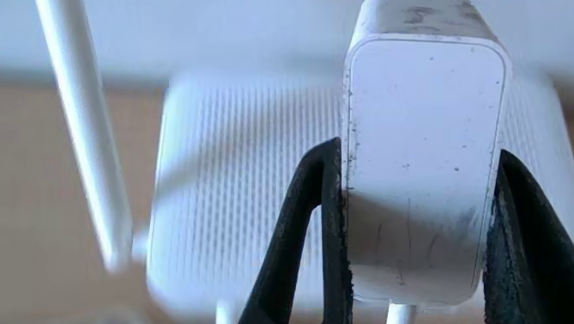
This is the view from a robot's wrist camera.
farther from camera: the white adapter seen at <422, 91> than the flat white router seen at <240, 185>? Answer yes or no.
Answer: no
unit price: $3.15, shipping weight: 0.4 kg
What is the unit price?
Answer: $3.15
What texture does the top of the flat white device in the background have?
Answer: rows of fine ridges or slots
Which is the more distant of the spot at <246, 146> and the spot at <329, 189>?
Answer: It would be the spot at <246, 146>.
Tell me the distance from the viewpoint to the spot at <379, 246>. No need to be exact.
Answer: It's about 114 mm away.
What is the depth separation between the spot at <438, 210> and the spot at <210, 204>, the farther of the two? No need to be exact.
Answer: 171 mm, approximately.
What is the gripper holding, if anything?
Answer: a white power adapter
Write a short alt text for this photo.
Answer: Black gripper fingers hold a scuffed white block-shaped adapter above a blurry white router.
